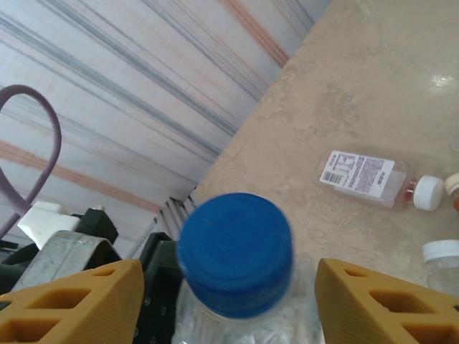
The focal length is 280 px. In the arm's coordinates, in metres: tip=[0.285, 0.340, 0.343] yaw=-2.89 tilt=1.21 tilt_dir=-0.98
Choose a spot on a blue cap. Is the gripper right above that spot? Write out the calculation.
Blue cap: pixel (234, 254)
Where the gripper would land: (441, 338)
Offset right in the image ≈ 0.001 m
Offset up in the image ≈ 0.006 m
Image right, in the arm's axes = (cos(yaw), sin(yaw)) = (cos(-2.89), sin(-2.89)) = (-0.969, -0.249)
Image up, in the arm's axes = (-sin(yaw), cos(yaw)) = (0.249, -0.969)
Move = offset right * image right + offset up * image up = 0.001 * (-0.969, -0.249) + 0.006 * (0.249, -0.969) = (0.001, -0.006) m
New position = tip + move = (0.285, 0.340) + (0.001, -0.006) = (0.286, 0.334) m
Length of the move = sqrt(0.001^2 + (-0.006)^2) = 0.006 m
Lined up (within 0.02 m)? 0.006 < 0.02, so yes
